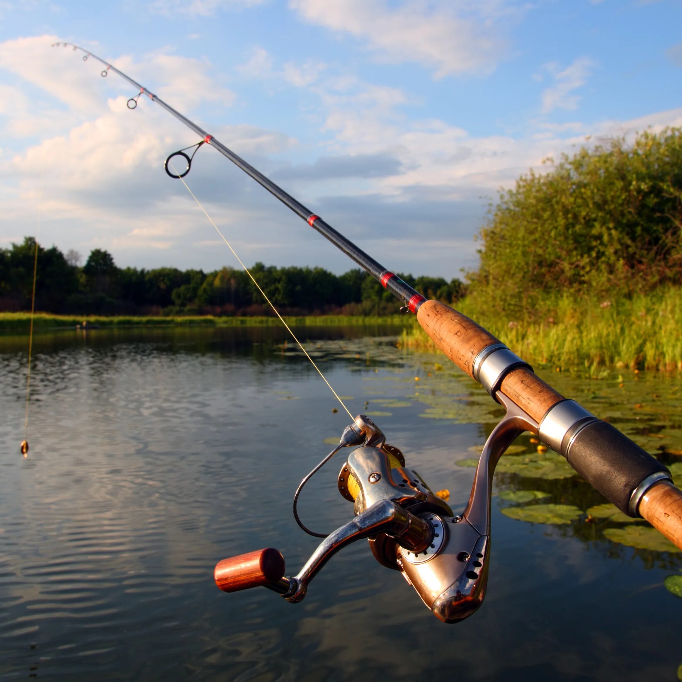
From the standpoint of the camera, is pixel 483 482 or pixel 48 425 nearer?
pixel 483 482

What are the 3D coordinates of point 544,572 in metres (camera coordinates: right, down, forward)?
(0.85, 0.97, 2.49)

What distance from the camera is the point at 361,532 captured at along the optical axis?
1.01 meters

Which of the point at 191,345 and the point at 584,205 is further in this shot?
the point at 191,345

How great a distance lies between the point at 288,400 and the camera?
7078 mm

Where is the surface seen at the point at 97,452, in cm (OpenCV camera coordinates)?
(-191, 88, 467)

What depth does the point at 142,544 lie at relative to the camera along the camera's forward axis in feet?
9.49

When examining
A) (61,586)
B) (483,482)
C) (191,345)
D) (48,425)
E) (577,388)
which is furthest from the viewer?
(191,345)

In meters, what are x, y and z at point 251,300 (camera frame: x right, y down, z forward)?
(-7.17, -3.20, 47.50)

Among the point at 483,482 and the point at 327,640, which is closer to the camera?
the point at 483,482

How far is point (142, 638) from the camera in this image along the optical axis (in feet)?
6.81

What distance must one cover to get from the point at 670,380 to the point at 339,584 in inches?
242

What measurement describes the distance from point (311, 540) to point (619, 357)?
6986mm

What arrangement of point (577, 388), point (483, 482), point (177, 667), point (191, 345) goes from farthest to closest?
point (191, 345) > point (577, 388) > point (177, 667) > point (483, 482)

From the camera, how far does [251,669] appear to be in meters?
1.89

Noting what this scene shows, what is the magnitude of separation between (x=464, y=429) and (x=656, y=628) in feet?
10.4

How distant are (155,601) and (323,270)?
182ft

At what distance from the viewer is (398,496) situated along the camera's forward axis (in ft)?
3.88

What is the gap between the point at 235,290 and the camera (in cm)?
4684

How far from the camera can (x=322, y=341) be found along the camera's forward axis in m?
19.1

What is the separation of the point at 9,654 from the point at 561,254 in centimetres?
1110

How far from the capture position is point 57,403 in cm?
697

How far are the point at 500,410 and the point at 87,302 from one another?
127 feet
